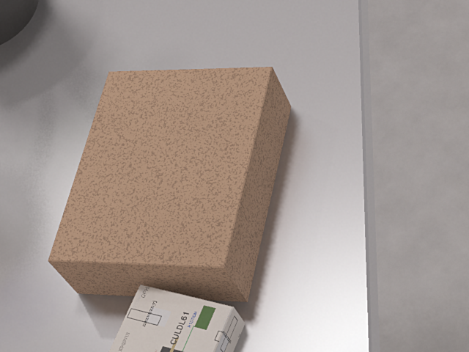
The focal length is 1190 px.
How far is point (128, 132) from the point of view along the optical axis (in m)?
0.893

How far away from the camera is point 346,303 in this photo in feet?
2.673

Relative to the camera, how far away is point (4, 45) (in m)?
1.069

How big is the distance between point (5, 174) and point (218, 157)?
0.727 ft

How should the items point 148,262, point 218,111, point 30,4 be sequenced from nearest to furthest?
1. point 148,262
2. point 218,111
3. point 30,4

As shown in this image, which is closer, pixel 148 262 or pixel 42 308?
pixel 148 262

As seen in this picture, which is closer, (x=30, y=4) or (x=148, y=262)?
(x=148, y=262)

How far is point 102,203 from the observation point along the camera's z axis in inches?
34.01

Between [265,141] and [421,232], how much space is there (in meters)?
0.989

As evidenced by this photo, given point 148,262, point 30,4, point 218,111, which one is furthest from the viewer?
point 30,4

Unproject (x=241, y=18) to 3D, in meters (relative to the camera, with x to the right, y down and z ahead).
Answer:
(0.006, -0.132, 0.993)

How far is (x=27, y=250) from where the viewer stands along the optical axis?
0.931 m

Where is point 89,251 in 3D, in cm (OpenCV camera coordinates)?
(-10.4, 5.3, 84.4)

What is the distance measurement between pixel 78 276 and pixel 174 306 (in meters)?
0.084

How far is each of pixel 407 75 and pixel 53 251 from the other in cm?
123.3

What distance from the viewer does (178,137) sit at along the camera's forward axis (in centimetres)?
87.5

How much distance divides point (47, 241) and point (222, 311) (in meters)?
0.186

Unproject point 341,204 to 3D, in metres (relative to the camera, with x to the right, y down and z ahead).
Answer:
(0.078, 0.021, 0.860)

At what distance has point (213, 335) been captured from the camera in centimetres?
80.3

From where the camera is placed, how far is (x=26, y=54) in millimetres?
1053

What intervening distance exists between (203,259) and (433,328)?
0.982 meters

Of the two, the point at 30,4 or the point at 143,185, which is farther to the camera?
the point at 30,4

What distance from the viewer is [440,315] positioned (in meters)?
1.733
